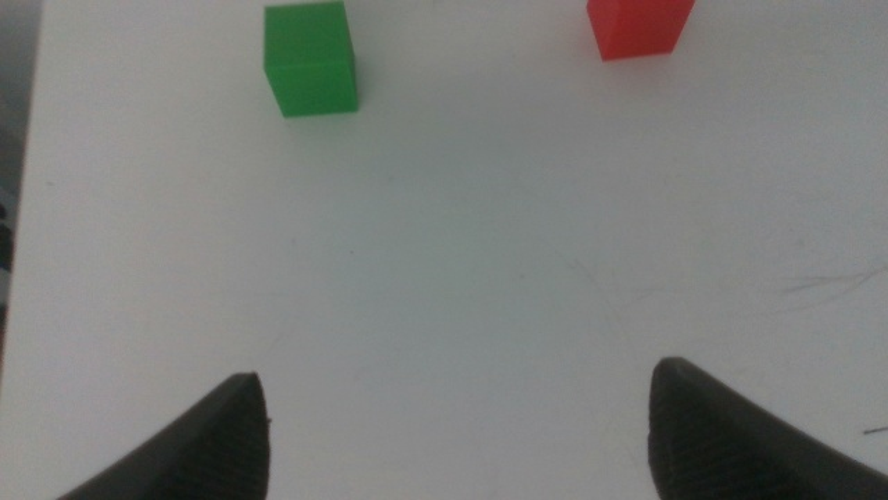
<question>What two moves in the plane normal to the approach direction would put the TCP in line with the green cube at pixel (311, 56), in cm?</question>
<answer>left by 8.5 cm and up by 4.5 cm</answer>
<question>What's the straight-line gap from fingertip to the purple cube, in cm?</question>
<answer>no purple cube in this image</answer>
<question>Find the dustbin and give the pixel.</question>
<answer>not in the image</answer>
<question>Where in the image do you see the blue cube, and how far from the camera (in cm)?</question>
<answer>no blue cube in this image</answer>
